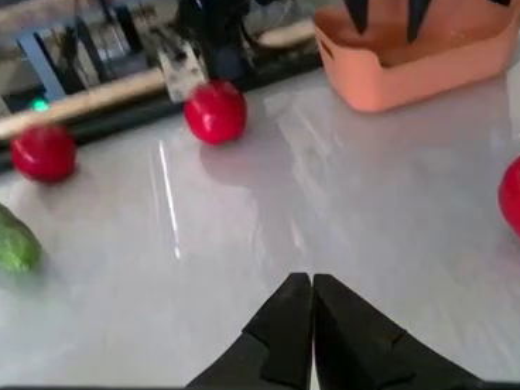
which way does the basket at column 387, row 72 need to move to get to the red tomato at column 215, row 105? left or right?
Left.

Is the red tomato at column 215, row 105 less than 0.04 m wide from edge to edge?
No.

